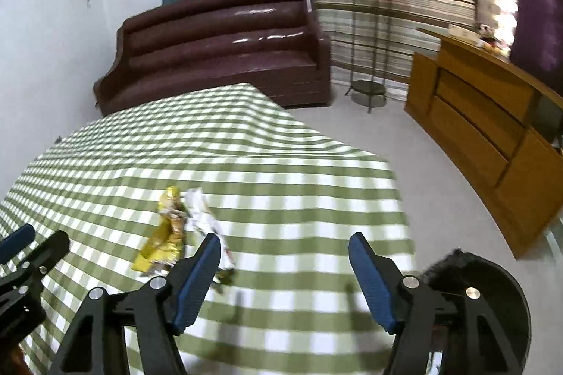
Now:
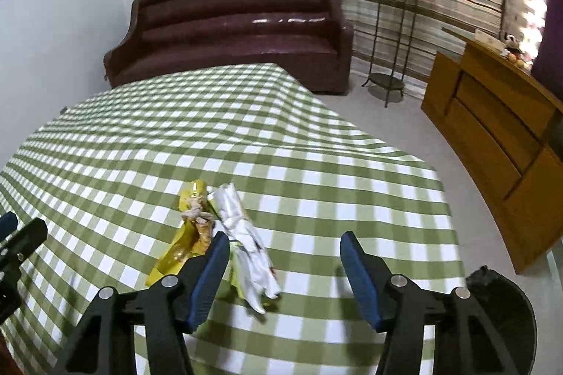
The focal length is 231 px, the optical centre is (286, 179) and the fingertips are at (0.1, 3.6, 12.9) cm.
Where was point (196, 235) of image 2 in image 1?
[170, 228]
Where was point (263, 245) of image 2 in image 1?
[219, 231]
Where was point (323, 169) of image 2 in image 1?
[276, 170]
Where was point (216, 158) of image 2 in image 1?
[189, 170]
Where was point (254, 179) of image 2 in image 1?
[218, 183]
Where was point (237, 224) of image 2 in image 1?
[201, 217]
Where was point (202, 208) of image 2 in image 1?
[175, 207]
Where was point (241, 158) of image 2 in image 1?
[209, 168]
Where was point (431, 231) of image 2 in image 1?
[376, 215]
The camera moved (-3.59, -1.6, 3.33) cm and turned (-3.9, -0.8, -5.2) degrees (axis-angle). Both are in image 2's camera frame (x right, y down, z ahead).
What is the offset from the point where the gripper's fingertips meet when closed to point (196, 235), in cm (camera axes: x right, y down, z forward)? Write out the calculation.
Match in image 1: (170, 228)
Lens distortion: large, but it has little effect on this depth
Corrected for the turn = (170, 228) rotated by (3.9, 0.8, 5.2) degrees = (172, 201)
Shift in y = 201 - 235 = -34 px
Pixels from centre = 201 - 179 = 22 px
Depth = (focal length × move down - pixels from centre × move ahead) / shift = (231 × (-1.6) - 22 × 3.33) / (-34) = (-369.6 - 73.26) / (-34) = -442.86 / (-34) = 13.0 cm
Right of the camera ≈ -5.5 cm
Down from the camera ≈ 3.4 cm
From the fingertips = (right, down, depth) - fingertips = (-5.5, 3.4, 13.0) - (0.1, 3.6, 12.9) = (-5.6, -0.2, 0.1) cm
Is that point where the fingertips would close? no
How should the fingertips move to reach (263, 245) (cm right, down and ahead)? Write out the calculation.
Match in image 1: (219, 231)
Lens distortion: too large to triangulate
Depth by eye ≈ 13.3 cm
Right of the camera = (x - centre x) × depth / focal length = (263 - 286) × 13.3 / 231 = -1.3 cm
Down from the camera = (y - centre y) × depth / focal length = (245 - 179) × 13.3 / 231 = 3.8 cm
From the fingertips = (right, down, depth) - fingertips = (-1.3, 3.8, 13.3) - (0.1, 3.6, 12.9) = (-1.4, 0.2, 0.4) cm
Is that point where the fingertips would close? yes
